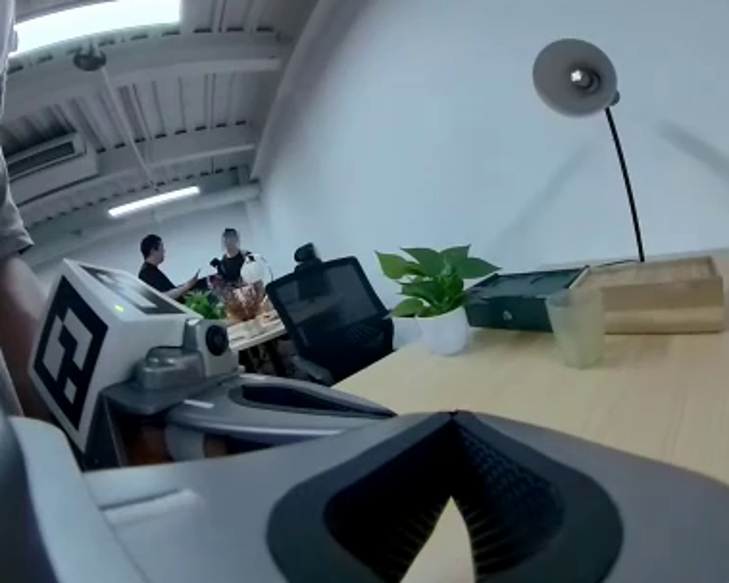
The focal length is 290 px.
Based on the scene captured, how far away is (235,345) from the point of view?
4.323ft

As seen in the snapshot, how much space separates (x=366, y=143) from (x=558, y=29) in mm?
1152

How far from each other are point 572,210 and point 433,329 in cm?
63.0

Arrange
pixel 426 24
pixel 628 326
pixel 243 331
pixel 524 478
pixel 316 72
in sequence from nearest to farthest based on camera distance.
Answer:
pixel 524 478 < pixel 628 326 < pixel 426 24 < pixel 243 331 < pixel 316 72

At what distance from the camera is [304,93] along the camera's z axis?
2046 millimetres

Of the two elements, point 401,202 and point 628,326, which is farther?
point 401,202

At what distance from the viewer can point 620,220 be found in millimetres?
593

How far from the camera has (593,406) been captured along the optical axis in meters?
0.237

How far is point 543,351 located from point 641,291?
172 mm

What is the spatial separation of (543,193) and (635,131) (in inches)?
13.62

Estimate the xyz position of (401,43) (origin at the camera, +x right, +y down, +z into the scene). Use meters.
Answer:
(0.093, -1.121, 1.079)

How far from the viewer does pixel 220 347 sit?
0.586 feet

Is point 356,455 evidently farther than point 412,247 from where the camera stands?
No

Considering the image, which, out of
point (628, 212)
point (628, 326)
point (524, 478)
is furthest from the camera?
point (628, 212)

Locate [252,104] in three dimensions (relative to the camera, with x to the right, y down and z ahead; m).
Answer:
(-1.367, -2.043, 3.029)

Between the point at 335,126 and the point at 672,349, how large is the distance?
2033mm

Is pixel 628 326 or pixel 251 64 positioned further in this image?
pixel 251 64

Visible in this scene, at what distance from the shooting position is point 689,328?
0.228 m

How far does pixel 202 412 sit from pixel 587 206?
0.949 m

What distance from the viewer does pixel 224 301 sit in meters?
1.381

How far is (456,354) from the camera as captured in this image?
0.500 m

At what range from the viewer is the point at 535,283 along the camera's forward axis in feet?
1.588

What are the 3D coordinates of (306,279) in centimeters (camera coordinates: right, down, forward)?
(-26.2, -5.1, 136.3)
